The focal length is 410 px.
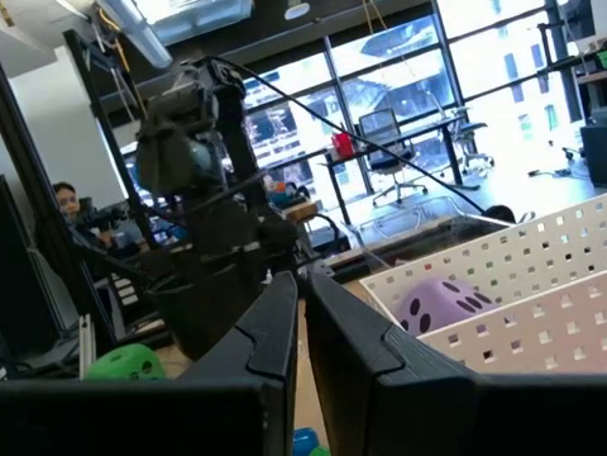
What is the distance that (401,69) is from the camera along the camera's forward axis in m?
4.253

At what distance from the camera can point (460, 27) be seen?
4178mm

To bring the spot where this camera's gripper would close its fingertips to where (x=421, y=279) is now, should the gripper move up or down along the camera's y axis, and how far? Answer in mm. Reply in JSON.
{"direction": "down", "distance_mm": 33}

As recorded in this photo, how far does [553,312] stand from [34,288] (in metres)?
3.552

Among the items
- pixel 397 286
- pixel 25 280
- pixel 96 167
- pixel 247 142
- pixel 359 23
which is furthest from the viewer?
pixel 359 23

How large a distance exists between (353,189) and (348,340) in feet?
13.732

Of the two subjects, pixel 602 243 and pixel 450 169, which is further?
pixel 450 169

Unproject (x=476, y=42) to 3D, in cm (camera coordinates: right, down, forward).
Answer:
(170.4, -184.0, 422.1)

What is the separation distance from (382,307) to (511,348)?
10.1 cm

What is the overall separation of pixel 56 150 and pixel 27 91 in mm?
532

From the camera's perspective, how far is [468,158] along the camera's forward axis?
4.338 metres

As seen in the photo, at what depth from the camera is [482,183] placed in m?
4.278

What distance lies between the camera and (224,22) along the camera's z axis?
4.000 m

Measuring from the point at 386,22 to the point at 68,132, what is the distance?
3167 millimetres

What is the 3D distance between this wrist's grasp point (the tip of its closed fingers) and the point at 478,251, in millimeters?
360

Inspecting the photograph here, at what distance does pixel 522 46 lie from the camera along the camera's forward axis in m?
4.247

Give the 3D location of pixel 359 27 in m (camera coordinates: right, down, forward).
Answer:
(0.555, -2.007, 4.174)

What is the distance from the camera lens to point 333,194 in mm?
4232

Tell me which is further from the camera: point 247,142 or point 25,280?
point 25,280

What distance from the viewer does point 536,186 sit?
143.11 inches

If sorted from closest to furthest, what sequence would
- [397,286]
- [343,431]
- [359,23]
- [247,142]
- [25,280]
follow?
[343,431], [397,286], [247,142], [25,280], [359,23]

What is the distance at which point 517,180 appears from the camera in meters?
3.978

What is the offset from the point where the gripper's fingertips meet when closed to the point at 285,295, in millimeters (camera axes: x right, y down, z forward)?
(-6, -4, -20)

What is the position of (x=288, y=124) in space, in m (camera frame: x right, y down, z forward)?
(-0.156, -1.042, 4.184)

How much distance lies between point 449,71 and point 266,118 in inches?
74.72

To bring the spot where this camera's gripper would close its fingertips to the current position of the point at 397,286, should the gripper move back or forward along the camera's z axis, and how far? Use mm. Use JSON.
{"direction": "forward", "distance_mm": 313}

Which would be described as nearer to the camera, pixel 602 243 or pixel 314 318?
pixel 314 318
